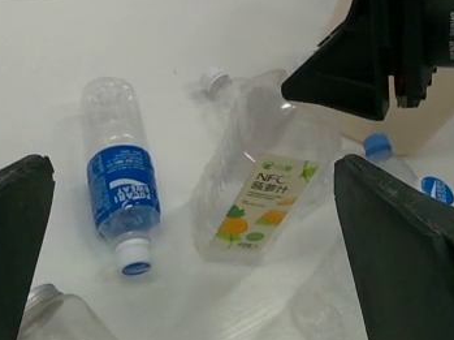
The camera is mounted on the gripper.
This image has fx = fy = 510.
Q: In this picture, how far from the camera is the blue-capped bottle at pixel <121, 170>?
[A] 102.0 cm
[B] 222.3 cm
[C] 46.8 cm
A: [C] 46.8 cm
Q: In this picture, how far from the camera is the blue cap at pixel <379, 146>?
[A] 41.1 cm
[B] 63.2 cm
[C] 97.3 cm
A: [B] 63.2 cm
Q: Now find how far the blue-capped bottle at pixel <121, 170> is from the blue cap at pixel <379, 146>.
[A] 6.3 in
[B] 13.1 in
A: [B] 13.1 in
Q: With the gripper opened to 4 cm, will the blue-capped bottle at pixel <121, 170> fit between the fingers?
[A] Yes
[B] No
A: [B] No
